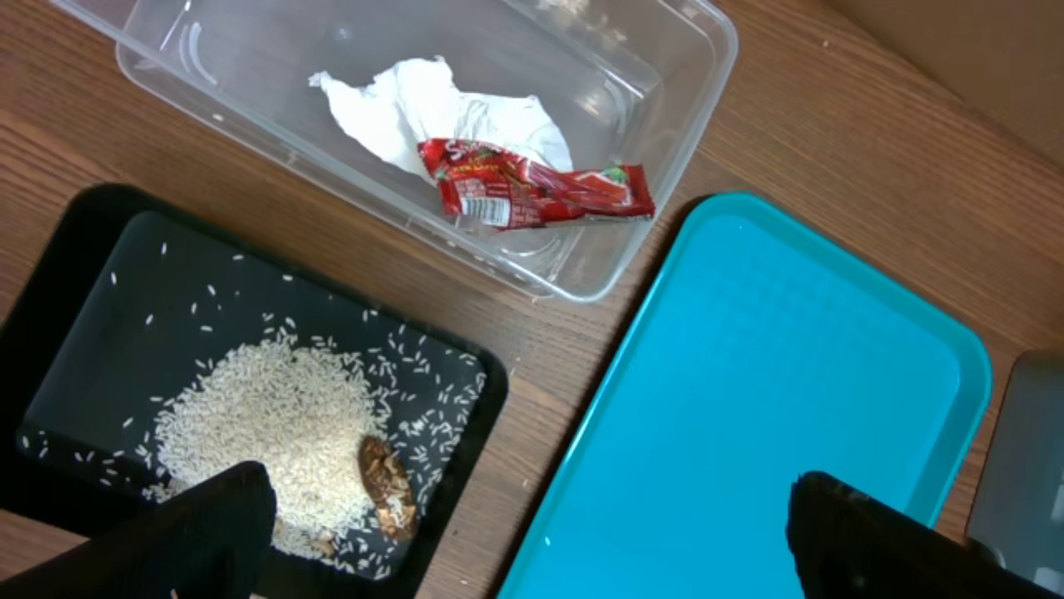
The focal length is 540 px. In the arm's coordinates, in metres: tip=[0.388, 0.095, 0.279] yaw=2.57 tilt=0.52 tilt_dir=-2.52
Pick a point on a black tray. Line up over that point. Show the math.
Black tray: pixel (78, 313)
Going straight down, the gripper lands at: (447, 357)
Offset right in the picture: about -0.224 m
Offset up in the picture: about 0.026 m
Picture right, in the arm's axes = (cos(yaw), sin(yaw)) = (cos(2.57), sin(2.57)) = (-0.841, 0.541)
Picture up, in the arm's axes = (-sin(yaw), cos(yaw)) = (-0.541, -0.841)
Move = offset right * picture right + offset up * picture up = -0.224 * (-0.841, 0.541) + 0.026 * (-0.541, -0.841) = (0.174, -0.143) m
Goal = tip + move = (0.388, 0.095) + (0.174, -0.143) = (0.562, -0.048) m
Distance to move = sqrt(0.174^2 + (-0.143)^2) = 0.225 m
Lined up already (within 0.02 m)? 0.225 >= 0.02, so no
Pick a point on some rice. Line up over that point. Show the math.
Rice: pixel (278, 408)
Going straight down, the gripper lands at: (447, 357)
Offset right in the picture: about -0.108 m
Offset up in the picture: about -0.032 m
Picture right, in the arm's axes = (cos(yaw), sin(yaw)) = (cos(2.57), sin(2.57)) = (-0.841, 0.541)
Picture up, in the arm's axes = (-sin(yaw), cos(yaw)) = (-0.541, -0.841)
Move = offset right * picture right + offset up * picture up = -0.108 * (-0.841, 0.541) + (-0.032) * (-0.541, -0.841) = (0.108, -0.032) m
Goal = tip + move = (0.388, 0.095) + (0.108, -0.032) = (0.496, 0.063) m
Distance to move = sqrt(0.108^2 + (-0.032)^2) = 0.113 m
Lined up already (within 0.02 m)? 0.113 >= 0.02, so no
